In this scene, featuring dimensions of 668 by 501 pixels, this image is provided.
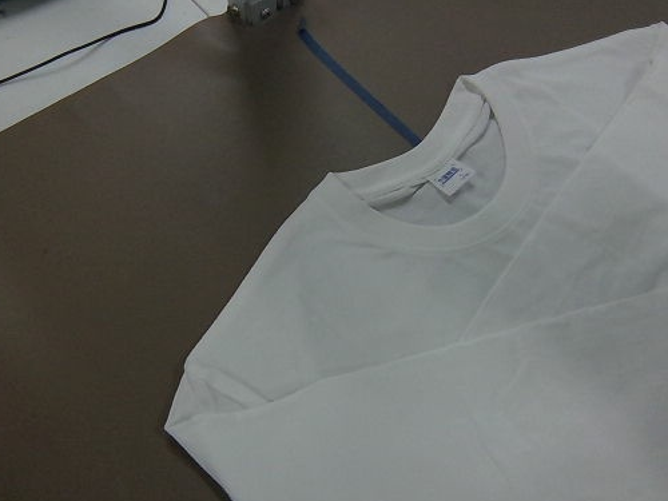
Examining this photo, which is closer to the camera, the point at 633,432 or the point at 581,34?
the point at 633,432

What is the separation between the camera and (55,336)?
40.4 centimetres

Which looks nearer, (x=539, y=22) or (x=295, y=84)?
(x=295, y=84)

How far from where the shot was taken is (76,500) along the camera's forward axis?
1.172ft

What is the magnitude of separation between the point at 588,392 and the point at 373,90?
285 mm

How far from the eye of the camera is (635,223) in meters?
0.471

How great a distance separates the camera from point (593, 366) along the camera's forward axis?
41.3 centimetres

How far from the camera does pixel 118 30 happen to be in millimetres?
681

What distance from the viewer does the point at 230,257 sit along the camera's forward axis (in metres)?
0.440

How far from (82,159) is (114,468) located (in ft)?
0.769

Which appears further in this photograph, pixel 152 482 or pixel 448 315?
pixel 448 315

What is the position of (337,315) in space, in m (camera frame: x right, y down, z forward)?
(0.002, 0.044, 0.422)

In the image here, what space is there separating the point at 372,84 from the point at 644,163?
0.225 metres

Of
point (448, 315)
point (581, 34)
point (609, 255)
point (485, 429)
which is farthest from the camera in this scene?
point (581, 34)

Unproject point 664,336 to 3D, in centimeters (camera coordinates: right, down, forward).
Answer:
(22.2, 5.8, 42.6)

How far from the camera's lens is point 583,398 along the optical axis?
40.2 centimetres

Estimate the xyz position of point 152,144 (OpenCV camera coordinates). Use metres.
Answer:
(-0.142, -0.083, 0.482)

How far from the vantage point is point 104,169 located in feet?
1.536

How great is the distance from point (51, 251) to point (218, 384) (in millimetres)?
157

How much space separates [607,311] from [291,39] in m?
0.337

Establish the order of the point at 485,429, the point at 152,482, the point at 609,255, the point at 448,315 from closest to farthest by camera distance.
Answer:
1. the point at 152,482
2. the point at 485,429
3. the point at 448,315
4. the point at 609,255

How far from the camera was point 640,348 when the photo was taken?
42.1 cm

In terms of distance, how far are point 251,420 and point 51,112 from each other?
0.977 feet
